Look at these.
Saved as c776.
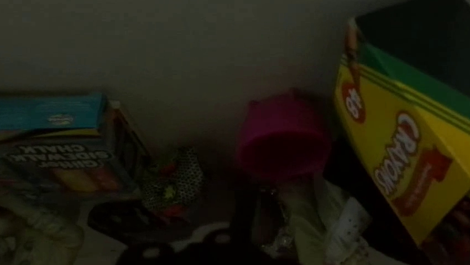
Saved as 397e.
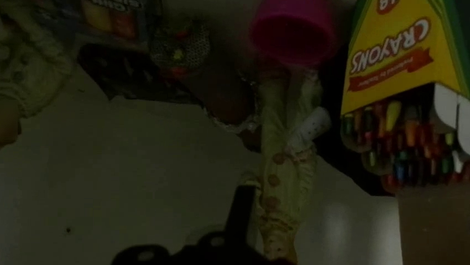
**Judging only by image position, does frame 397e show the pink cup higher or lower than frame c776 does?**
Higher.

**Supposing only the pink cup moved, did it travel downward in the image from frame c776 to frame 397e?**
No.

